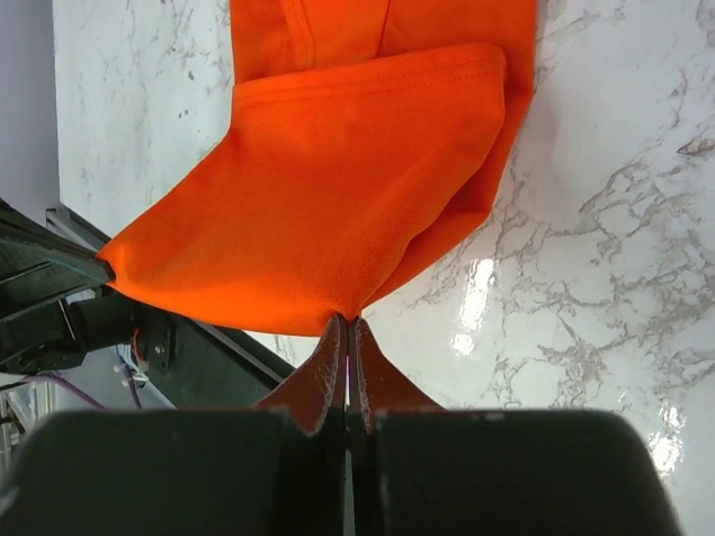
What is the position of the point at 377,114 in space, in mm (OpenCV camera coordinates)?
(12, -95, 272)

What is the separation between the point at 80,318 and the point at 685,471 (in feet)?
1.787

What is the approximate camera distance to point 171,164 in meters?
0.454

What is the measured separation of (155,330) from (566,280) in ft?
1.476

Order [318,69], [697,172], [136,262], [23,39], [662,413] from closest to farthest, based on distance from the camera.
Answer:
[697,172] < [662,413] < [136,262] < [318,69] < [23,39]

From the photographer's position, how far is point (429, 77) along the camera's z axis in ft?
0.816

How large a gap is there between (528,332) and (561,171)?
0.291 feet

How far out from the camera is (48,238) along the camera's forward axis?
0.919 ft

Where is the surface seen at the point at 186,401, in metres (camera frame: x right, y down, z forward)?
(-0.195, 0.152, 0.497)

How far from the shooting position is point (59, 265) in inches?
10.90

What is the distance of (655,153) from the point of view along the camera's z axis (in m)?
0.198

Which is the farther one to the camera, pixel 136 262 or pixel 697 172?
pixel 136 262

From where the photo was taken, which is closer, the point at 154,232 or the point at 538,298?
the point at 538,298

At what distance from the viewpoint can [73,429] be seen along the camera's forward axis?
0.033 m

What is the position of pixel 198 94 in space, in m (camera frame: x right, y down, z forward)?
(-0.148, -0.163, 0.408)

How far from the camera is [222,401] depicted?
45.2 cm

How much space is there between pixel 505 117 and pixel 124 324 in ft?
1.584

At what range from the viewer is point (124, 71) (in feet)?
1.607

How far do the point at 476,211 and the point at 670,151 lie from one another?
0.087m

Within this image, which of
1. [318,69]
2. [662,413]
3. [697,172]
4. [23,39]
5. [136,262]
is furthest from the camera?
[23,39]

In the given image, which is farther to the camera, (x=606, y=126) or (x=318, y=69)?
(x=318, y=69)

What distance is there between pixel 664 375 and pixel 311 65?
27.9cm

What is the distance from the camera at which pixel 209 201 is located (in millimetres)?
292
